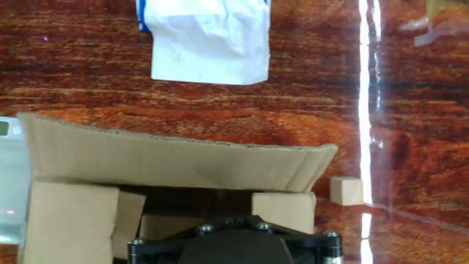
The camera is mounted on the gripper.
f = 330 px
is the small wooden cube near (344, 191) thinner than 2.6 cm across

no

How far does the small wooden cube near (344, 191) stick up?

3.2 cm

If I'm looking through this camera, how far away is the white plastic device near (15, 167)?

33.6 cm

